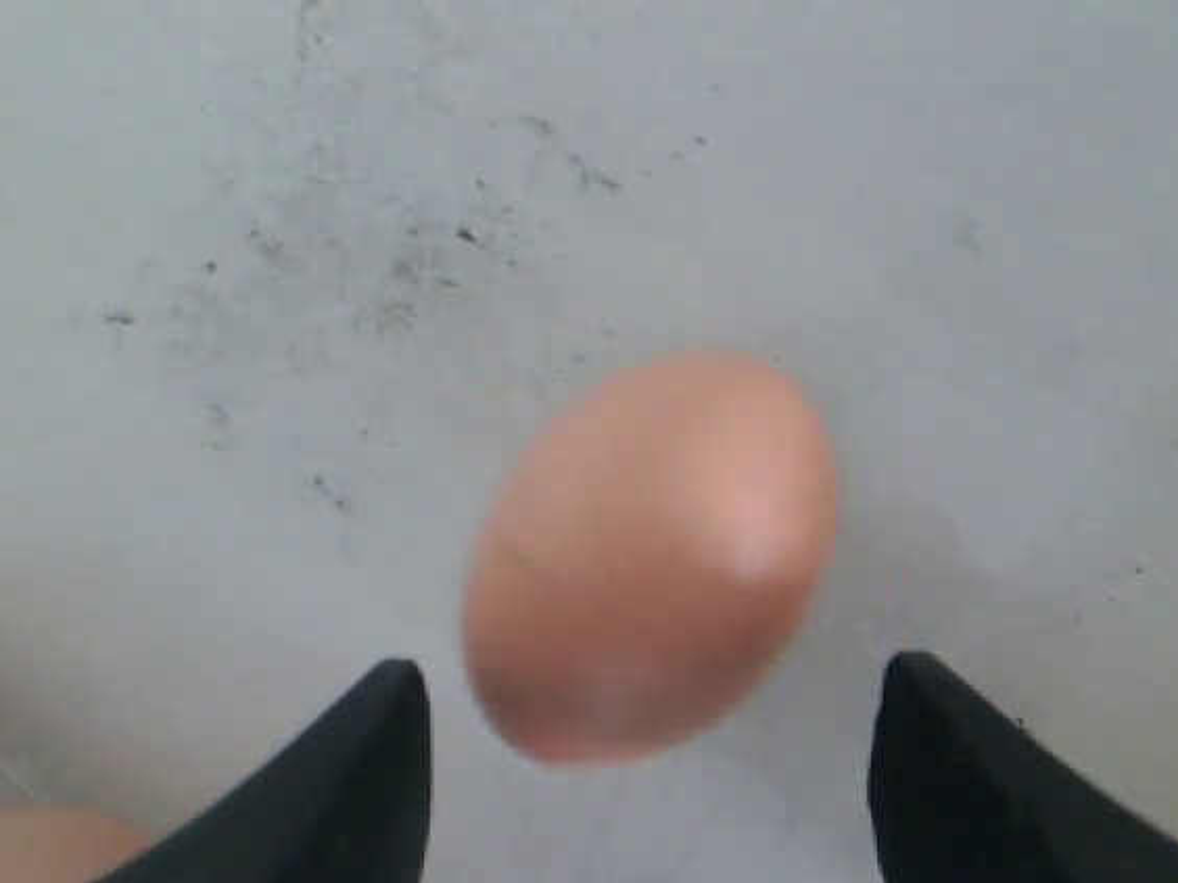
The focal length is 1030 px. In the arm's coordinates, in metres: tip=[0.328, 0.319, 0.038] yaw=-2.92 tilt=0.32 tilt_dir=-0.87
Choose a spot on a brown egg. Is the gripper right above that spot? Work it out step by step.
Brown egg: at (57, 850)
Where the gripper would land: (693, 645)
Offset right in the picture ≈ -0.091 m
Offset up in the picture ≈ -0.031 m
Picture right, in the arm's axes = (cos(yaw), sin(yaw)) = (cos(-2.92), sin(-2.92)) = (-0.976, -0.220)
Picture up, in the arm's axes = (-sin(yaw), cos(yaw)) = (0.220, -0.976)
Move = offset right * picture right + offset up * picture up = -0.091 * (-0.976, -0.220) + (-0.031) * (0.220, -0.976) = (0.082, 0.050) m
Goal = tip + move = (0.328, 0.319) + (0.082, 0.050) = (0.410, 0.369) m
Distance to move = sqrt(0.082^2 + 0.050^2) = 0.096 m
Lined up (within 0.02 m)? 0.096 >= 0.02, so no
